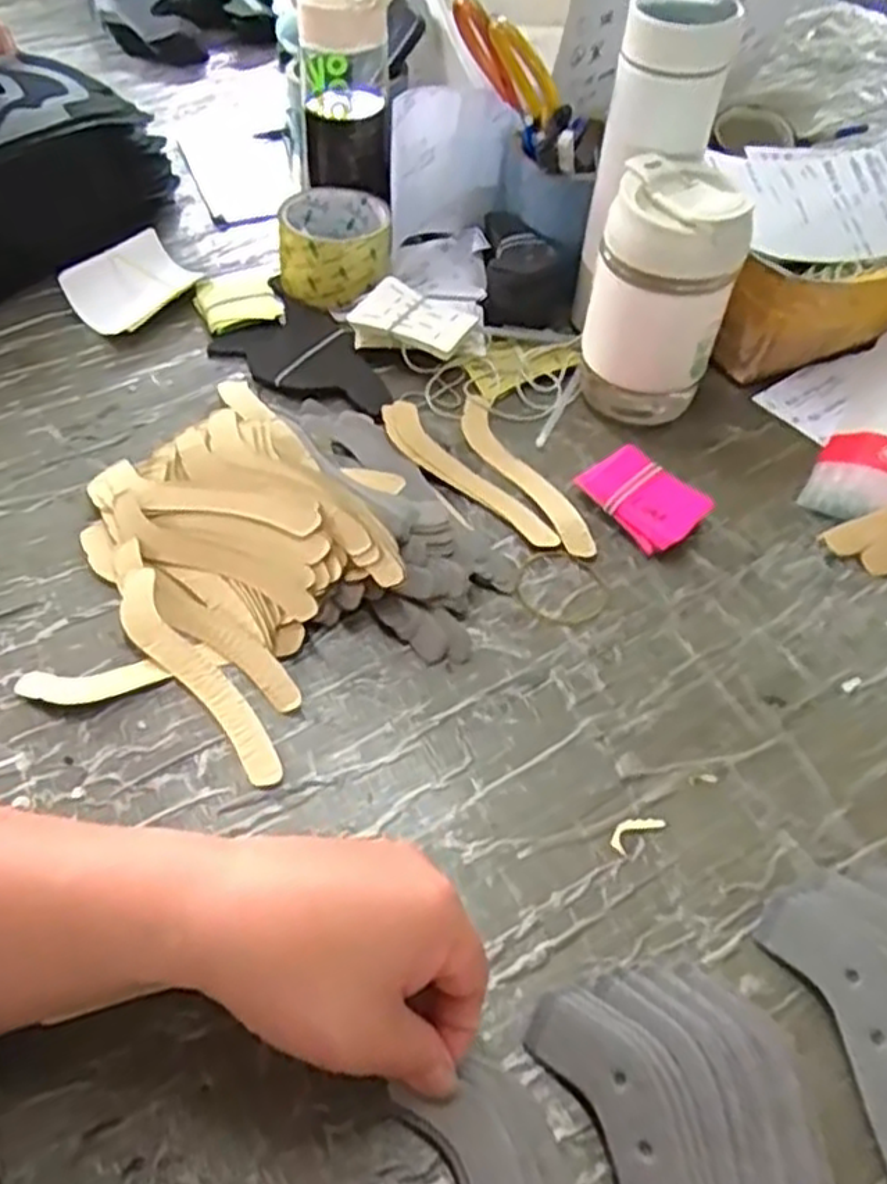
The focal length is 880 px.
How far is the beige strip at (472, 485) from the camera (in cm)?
55.9
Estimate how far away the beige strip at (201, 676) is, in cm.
46.3
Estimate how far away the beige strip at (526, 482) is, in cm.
56.7
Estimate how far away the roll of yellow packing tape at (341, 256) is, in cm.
69.7
